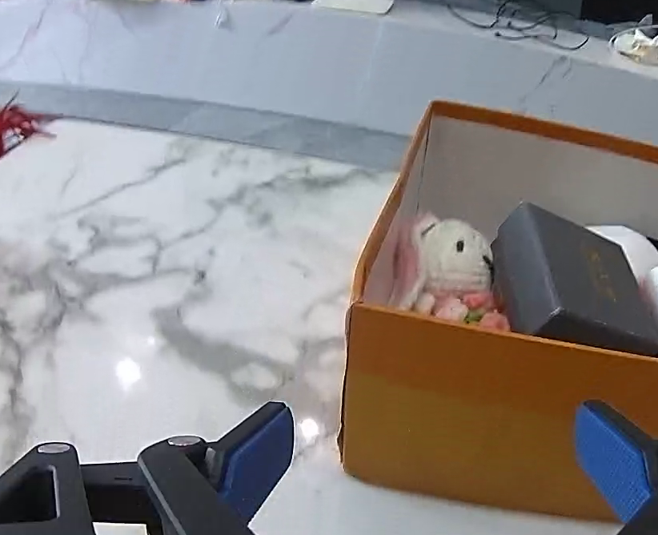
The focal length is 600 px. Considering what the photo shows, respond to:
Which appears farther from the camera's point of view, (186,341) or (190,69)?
(190,69)

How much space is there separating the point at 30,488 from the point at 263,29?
1.513 m

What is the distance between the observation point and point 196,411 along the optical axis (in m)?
0.317

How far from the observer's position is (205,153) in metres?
0.552

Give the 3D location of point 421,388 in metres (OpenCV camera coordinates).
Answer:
(0.035, 0.047, 0.229)

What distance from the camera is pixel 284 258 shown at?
16.77 inches

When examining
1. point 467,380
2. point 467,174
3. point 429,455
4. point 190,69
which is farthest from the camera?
point 190,69

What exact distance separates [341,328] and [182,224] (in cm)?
16.6

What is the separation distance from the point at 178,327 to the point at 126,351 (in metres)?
0.038

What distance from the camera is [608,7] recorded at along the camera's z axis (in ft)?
4.532

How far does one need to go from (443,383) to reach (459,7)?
4.729 feet

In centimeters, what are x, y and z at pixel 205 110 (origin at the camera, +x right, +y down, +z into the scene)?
(-35.1, -42.7, 159.6)

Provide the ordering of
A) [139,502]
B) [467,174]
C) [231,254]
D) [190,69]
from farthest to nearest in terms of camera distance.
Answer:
[190,69]
[231,254]
[467,174]
[139,502]

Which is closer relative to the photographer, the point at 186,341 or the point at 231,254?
the point at 186,341

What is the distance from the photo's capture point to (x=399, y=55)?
137.7cm

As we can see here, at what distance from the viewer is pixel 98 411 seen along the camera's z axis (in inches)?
12.32

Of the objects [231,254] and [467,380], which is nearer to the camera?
[467,380]

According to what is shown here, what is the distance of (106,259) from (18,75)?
1.801 meters

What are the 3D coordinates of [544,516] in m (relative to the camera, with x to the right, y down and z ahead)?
(0.102, 0.124, 0.262)

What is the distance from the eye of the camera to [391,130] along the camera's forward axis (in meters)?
1.498

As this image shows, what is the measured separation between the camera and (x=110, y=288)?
0.394m

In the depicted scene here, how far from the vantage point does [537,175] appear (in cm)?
37.8

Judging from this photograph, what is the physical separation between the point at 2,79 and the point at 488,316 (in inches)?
84.47
